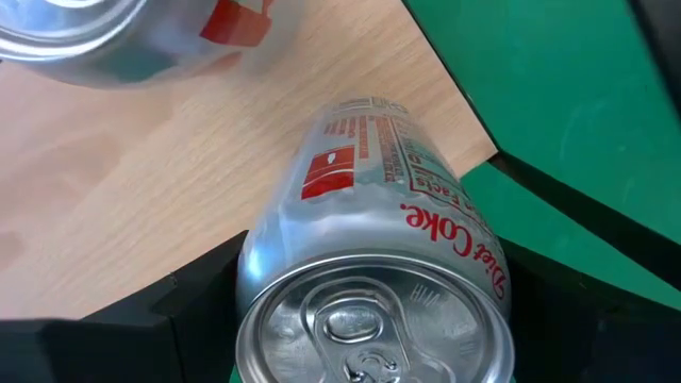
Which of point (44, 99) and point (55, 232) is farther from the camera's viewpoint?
point (55, 232)

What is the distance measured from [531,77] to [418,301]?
204 mm

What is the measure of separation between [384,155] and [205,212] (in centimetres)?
16.1

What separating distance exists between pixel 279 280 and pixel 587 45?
24.4 cm

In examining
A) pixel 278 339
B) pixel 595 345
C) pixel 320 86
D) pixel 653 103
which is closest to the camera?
pixel 595 345

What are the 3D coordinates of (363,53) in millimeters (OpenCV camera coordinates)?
(12, -73, 183)

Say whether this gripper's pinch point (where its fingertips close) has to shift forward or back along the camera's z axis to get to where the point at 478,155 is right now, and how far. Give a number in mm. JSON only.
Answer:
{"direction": "forward", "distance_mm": 91}

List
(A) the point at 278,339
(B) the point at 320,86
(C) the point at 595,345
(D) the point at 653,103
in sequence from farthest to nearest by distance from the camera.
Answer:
(D) the point at 653,103 > (B) the point at 320,86 > (A) the point at 278,339 > (C) the point at 595,345

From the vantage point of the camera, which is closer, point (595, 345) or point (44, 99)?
point (595, 345)

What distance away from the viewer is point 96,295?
251 mm

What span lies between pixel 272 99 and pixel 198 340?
0.150 metres

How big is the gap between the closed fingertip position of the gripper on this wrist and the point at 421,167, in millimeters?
31

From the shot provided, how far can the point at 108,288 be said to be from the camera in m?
0.249

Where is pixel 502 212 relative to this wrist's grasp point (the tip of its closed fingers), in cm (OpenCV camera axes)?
(11.2, -0.4, 15.1)

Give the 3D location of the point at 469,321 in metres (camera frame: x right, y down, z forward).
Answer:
(0.029, 0.029, 0.078)

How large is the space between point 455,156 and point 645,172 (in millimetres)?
156

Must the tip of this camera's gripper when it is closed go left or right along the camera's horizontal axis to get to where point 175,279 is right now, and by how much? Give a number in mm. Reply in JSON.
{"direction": "left", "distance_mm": 45}

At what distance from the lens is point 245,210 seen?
221mm

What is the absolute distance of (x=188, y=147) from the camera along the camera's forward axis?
0.206 metres

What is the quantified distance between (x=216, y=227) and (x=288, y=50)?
120mm

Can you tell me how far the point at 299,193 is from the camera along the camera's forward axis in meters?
0.088

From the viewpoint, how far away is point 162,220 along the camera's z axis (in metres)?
0.226

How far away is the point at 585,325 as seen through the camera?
0.062 metres

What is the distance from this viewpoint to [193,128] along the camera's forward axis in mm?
202

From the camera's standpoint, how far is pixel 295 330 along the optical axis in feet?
0.269

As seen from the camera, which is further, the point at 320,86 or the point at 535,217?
the point at 535,217

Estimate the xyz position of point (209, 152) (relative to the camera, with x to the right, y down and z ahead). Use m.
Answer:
(-0.079, -0.024, 0.207)
